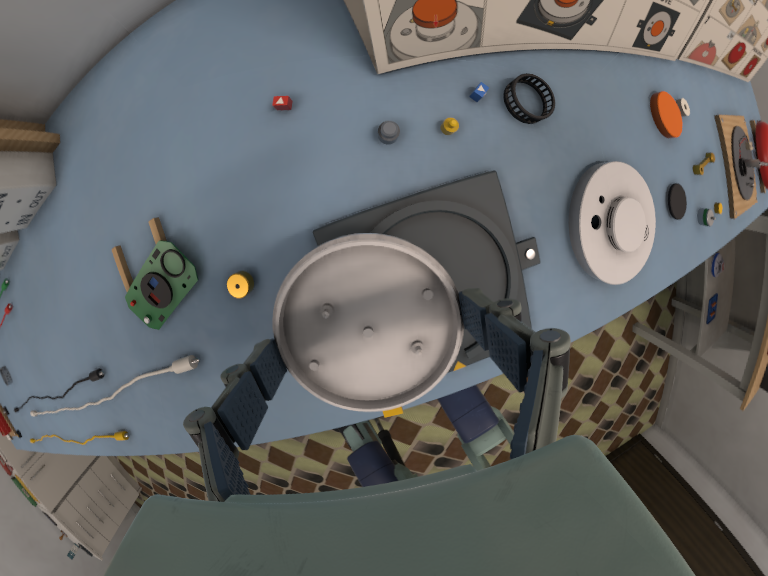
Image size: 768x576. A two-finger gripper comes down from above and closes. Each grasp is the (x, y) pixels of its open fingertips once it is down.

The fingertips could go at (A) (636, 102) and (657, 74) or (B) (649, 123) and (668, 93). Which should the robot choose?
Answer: B

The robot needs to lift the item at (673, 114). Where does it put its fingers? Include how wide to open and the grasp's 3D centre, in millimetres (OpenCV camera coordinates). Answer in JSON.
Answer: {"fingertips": [[653, 84], [673, 146]], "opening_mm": 78, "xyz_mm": [333, -205, 194]}

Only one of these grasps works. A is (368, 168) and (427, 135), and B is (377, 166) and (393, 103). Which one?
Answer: B

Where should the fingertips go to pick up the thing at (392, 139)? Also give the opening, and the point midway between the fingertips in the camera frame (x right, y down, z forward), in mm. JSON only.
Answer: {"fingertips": [[364, 129], [411, 140]], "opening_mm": 36, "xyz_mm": [3, -114, 201]}

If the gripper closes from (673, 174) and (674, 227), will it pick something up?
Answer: Yes

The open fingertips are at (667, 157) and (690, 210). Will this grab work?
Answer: No

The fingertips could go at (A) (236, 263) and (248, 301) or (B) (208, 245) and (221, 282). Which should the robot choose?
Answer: A

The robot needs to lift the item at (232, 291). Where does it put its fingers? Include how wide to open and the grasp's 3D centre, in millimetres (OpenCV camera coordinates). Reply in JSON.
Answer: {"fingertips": [[230, 261], [255, 304]], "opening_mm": 42, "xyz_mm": [-118, -4, 227]}

